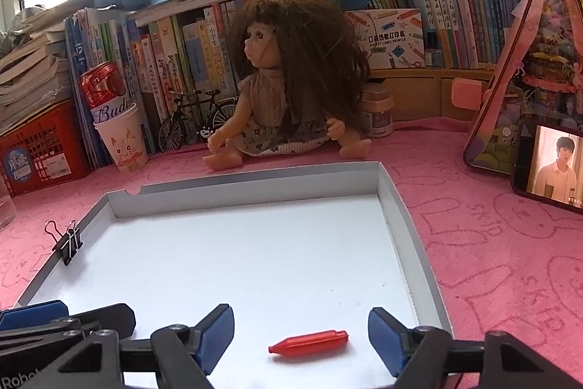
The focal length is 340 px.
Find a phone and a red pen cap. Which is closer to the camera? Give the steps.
Phone: pixel (579, 177), depth ≈ 24.7 cm
Red pen cap: pixel (308, 342), depth ≈ 17.9 cm
Compare the depths: 17.9 < 24.7
Answer: red pen cap
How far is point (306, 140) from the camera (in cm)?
42.0
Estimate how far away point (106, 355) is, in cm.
7.0
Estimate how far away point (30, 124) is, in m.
0.442
